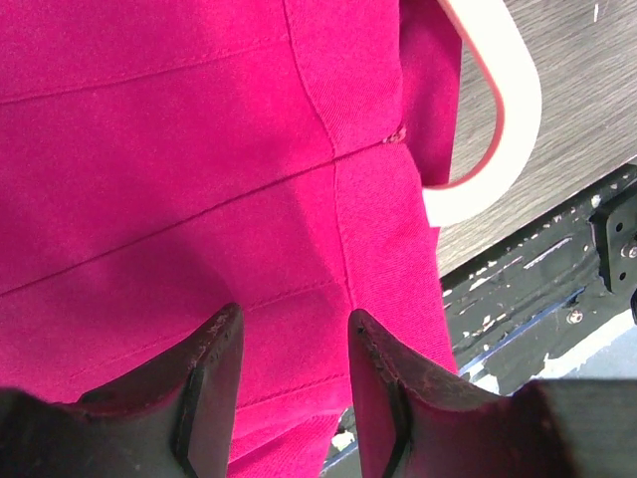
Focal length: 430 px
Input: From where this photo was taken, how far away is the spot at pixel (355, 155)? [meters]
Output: 0.155 meters
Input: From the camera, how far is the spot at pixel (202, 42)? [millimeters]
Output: 130 millimeters
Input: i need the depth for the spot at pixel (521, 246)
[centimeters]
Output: 26.1 centimeters
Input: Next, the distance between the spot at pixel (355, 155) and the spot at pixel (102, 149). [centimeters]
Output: 8.4 centimeters
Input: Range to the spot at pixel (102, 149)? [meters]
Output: 0.130 meters
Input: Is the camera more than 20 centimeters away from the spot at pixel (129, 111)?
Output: nope
